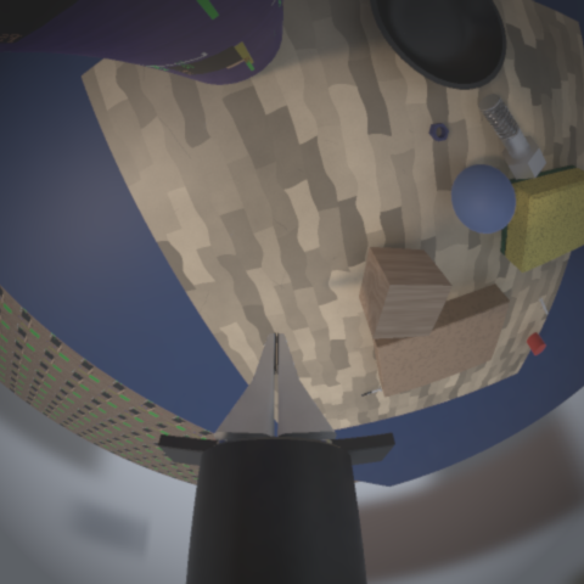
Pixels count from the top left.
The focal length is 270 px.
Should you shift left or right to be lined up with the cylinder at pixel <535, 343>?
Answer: Right.
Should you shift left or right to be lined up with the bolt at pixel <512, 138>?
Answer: Right.
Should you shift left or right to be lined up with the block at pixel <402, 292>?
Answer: Right.
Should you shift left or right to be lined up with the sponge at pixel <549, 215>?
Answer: Right.
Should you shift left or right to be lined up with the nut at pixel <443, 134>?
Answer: Right.
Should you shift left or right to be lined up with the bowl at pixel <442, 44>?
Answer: Right.
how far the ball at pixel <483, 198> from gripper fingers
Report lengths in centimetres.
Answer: 13.4 centimeters.
